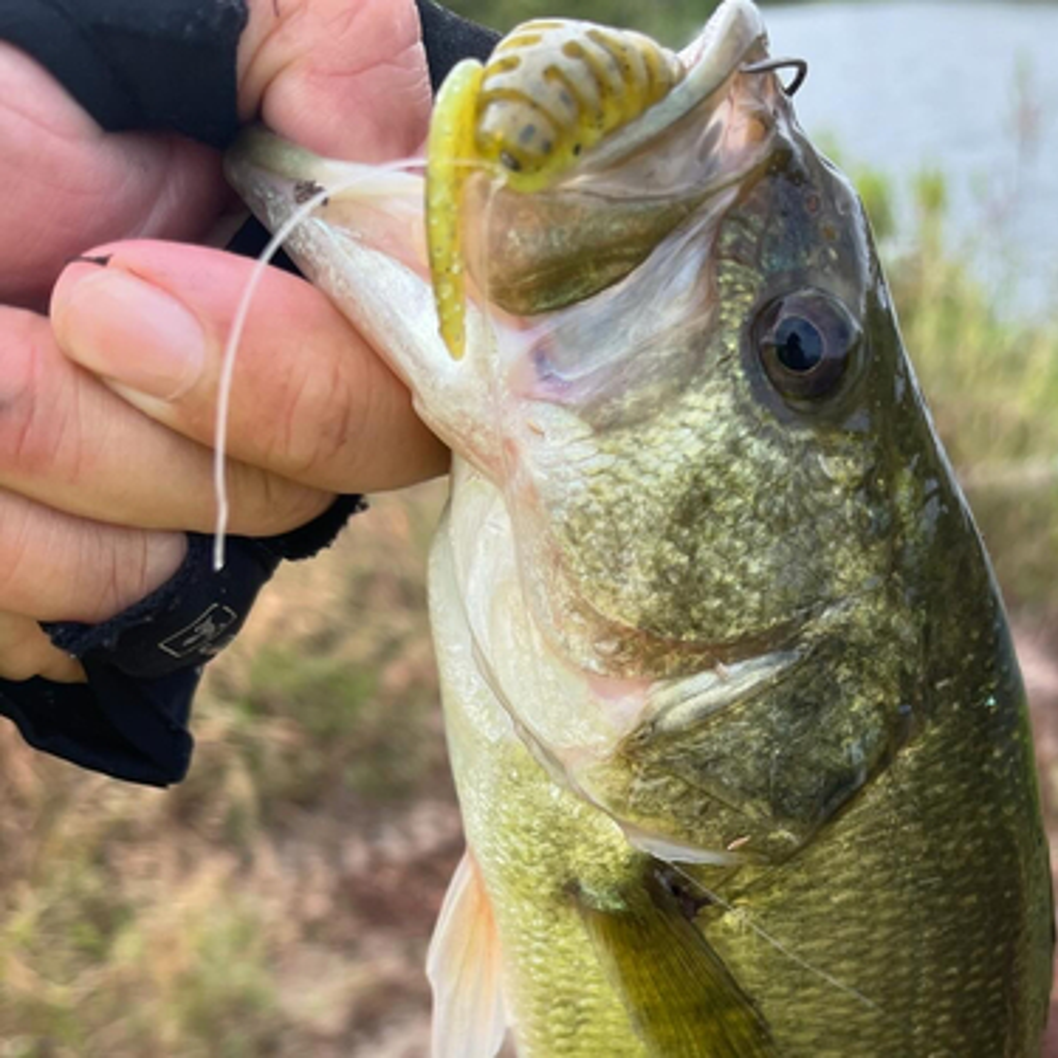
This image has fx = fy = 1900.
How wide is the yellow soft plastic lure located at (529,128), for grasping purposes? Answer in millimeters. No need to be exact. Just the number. 14
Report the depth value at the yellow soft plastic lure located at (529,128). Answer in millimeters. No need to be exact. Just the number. 180
